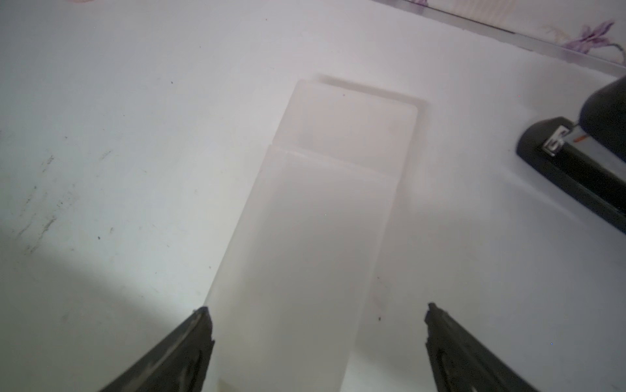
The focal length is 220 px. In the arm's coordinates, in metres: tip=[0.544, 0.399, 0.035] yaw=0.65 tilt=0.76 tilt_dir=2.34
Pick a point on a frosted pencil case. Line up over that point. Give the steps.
Frosted pencil case: pixel (331, 204)
Where the gripper would land: (318, 312)
Gap right in the image ~ 0.008 m
Gap up in the image ~ 0.055 m
Image right, in the arm's axes = (cos(yaw), sin(yaw)) = (cos(0.65), sin(0.65)) = (0.796, 0.605)
Image up, in the arm's axes = (-sin(yaw), cos(yaw)) = (-0.605, 0.796)
Move = gap right * image right + gap up * image up = 0.008 * (0.796, 0.605) + 0.055 * (-0.605, 0.796) = (-0.027, 0.049) m
New position = tip + move = (0.544, 0.399) + (-0.027, 0.049) = (0.517, 0.448) m
Length of the move = sqrt((-0.027)**2 + 0.049**2) = 0.056 m
Lined up to begin with (within 0.02 m)? 0.056 >= 0.02, so no
